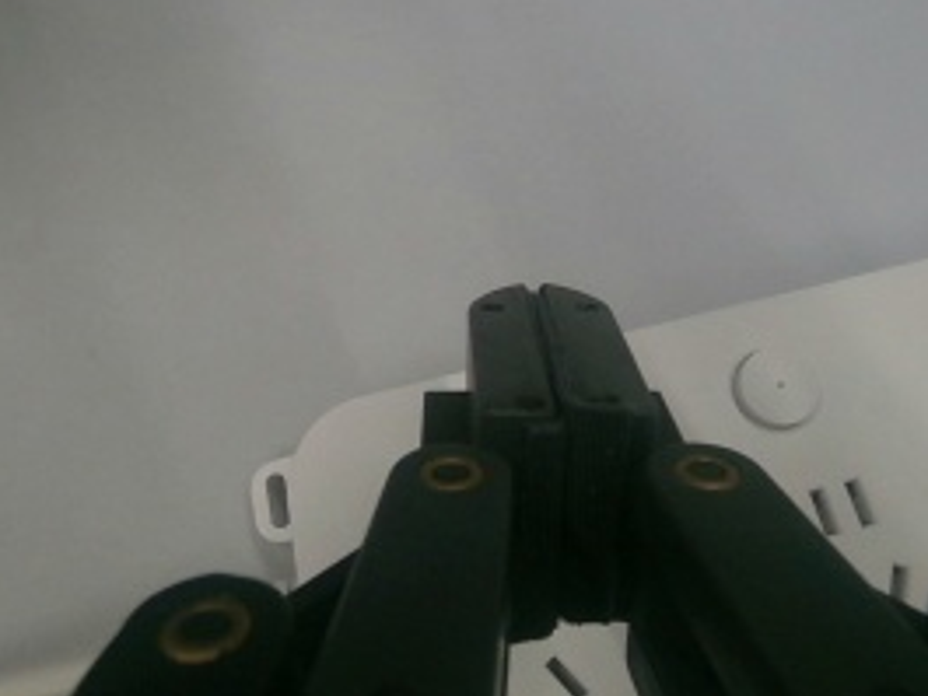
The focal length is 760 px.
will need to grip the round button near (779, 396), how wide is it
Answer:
1.4 cm
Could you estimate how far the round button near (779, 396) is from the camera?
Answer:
13.5 cm
